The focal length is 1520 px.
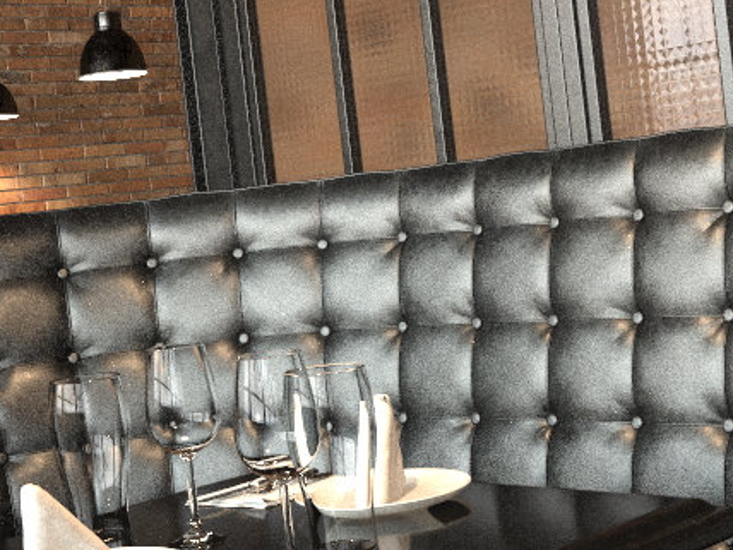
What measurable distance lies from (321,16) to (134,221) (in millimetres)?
892

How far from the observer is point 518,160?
277 centimetres

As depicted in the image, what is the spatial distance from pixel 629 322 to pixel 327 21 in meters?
1.42

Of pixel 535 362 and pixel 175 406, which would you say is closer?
pixel 175 406

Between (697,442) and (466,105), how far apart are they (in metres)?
1.22

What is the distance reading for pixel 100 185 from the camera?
28.2ft

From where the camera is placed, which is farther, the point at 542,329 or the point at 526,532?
the point at 542,329

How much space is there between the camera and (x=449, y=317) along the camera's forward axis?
2850 millimetres

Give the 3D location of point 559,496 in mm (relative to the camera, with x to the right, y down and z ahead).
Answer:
(241, 276, 1916)

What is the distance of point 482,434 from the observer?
277cm

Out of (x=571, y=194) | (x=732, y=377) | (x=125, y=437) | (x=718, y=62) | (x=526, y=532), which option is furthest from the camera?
(x=718, y=62)

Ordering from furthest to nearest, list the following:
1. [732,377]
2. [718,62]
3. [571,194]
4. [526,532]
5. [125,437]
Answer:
[718,62] → [571,194] → [732,377] → [125,437] → [526,532]

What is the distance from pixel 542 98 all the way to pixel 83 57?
3301 millimetres

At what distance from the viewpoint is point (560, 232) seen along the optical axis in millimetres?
2682

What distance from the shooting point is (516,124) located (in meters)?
3.33

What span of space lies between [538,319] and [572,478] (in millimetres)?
290

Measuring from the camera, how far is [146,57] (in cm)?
885

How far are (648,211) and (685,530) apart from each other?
35.8 inches

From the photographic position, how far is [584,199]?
2.64 meters

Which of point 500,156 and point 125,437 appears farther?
point 500,156

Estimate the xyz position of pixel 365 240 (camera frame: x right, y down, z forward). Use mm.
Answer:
(-2, -68, 2985)

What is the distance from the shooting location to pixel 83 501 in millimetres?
1946

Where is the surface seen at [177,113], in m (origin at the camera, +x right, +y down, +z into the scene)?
(-1.12, -0.96, 8.99)
